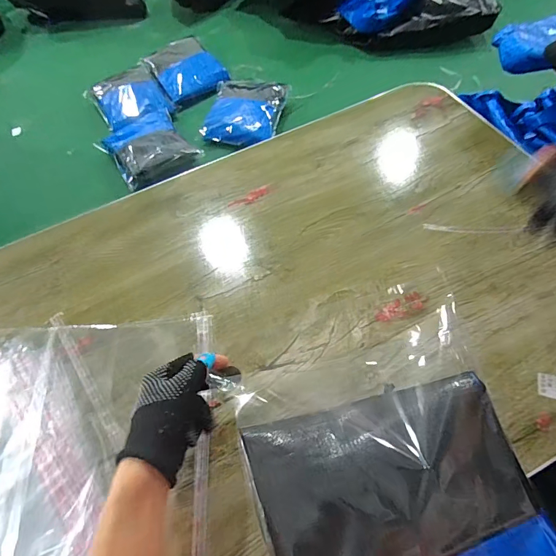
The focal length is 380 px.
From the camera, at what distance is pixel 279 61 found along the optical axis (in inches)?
62.05

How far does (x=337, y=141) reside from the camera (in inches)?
25.74

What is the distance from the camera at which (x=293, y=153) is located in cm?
64.1

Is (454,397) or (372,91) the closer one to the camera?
(454,397)

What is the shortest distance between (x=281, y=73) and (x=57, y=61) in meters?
0.960

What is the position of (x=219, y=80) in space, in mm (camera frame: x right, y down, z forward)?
(-220, -741, 1443)

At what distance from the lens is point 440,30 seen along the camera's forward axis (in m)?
1.521

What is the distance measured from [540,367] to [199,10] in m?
2.023

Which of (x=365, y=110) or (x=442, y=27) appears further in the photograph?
(x=442, y=27)

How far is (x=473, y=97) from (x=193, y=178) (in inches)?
20.89

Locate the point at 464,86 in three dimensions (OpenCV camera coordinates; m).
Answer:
(0.701, -0.719, 1.445)

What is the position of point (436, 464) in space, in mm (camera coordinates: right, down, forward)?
(126, 148, 305)

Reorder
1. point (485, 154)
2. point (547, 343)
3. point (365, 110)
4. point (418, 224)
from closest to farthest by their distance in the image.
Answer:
1. point (547, 343)
2. point (418, 224)
3. point (485, 154)
4. point (365, 110)

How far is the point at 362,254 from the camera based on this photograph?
536mm

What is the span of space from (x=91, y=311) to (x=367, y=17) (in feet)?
5.125

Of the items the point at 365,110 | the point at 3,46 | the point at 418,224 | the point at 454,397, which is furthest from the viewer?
the point at 3,46

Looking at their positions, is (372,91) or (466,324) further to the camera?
(372,91)

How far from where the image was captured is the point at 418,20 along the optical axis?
5.015 feet

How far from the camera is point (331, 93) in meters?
1.436

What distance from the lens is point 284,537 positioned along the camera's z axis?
1.010 ft

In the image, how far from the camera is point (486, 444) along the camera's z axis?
32.2 centimetres

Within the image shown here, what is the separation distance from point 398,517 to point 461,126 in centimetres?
60.4

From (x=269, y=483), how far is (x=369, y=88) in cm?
145.7
